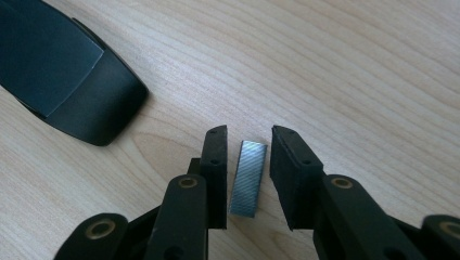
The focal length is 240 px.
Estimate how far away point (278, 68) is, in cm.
12.8
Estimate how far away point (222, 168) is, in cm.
7.5
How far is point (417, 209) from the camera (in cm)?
11.6
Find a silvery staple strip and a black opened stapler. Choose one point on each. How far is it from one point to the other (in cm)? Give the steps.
Silvery staple strip: at (247, 178), depth ~ 10.4 cm
Black opened stapler: at (65, 69), depth ~ 11.4 cm
Difference across the image ~ 10.1 cm
Depth difference = 11.4 - 10.4 = 1.0 cm
Total distance = sqrt(difference across the image**2 + depth difference**2) = sqrt(10.1**2 + 1.0**2) = 10.1 cm
